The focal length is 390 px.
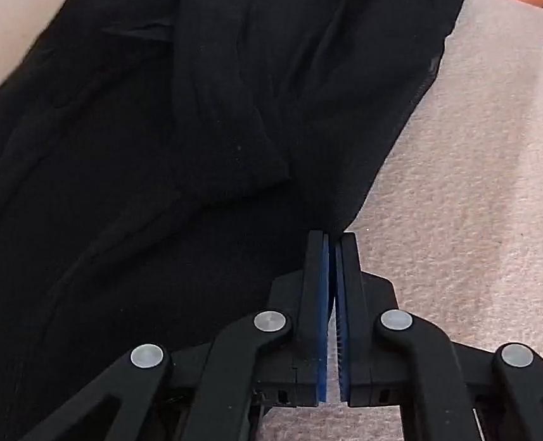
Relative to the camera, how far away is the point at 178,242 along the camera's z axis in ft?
0.467

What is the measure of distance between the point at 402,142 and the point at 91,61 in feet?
0.517

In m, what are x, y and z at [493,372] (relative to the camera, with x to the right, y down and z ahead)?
(0.042, 0.033, 0.065)

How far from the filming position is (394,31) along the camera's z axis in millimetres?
165

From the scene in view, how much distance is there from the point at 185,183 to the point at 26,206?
0.080 m

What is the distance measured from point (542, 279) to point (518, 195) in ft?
0.122

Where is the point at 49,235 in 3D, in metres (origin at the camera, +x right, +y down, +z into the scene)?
(-0.095, 0.010, 0.147)

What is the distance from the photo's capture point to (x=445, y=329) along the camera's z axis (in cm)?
11.9

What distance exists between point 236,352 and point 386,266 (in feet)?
0.245

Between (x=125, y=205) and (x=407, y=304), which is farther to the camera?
(x=125, y=205)

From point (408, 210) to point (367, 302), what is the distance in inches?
2.50

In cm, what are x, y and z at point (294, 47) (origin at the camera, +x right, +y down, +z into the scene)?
(1.0, -8.2, 17.1)

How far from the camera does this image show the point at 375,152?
14.6 cm

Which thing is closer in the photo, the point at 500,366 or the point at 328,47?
the point at 500,366

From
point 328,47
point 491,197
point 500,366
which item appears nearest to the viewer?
point 500,366

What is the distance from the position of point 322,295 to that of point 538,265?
0.307 ft

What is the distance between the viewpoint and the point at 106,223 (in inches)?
5.76

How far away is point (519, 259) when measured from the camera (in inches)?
4.90

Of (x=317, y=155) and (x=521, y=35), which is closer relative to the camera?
(x=317, y=155)

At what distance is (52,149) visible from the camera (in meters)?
0.163

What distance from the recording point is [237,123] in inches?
5.98

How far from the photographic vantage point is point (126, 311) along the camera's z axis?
0.436ft

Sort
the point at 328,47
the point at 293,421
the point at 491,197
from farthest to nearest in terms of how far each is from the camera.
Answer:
the point at 328,47, the point at 491,197, the point at 293,421
